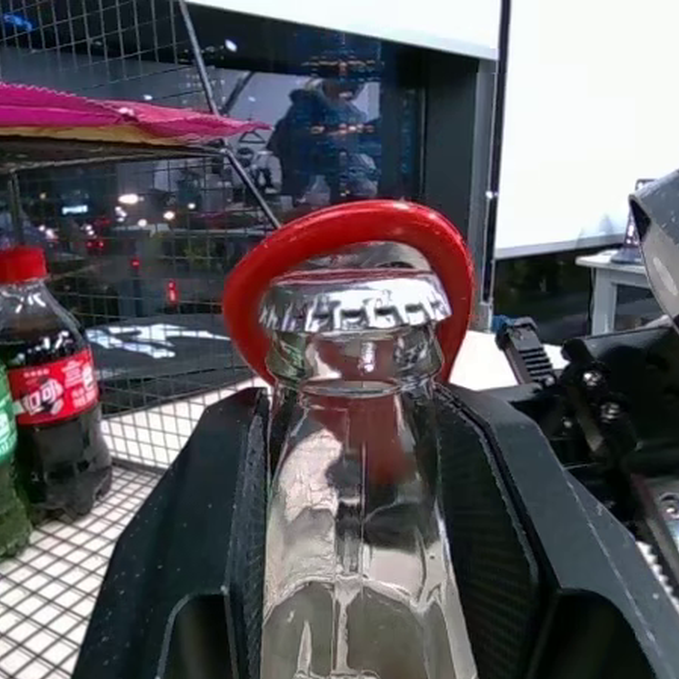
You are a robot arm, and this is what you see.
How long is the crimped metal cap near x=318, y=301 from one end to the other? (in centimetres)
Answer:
2.6
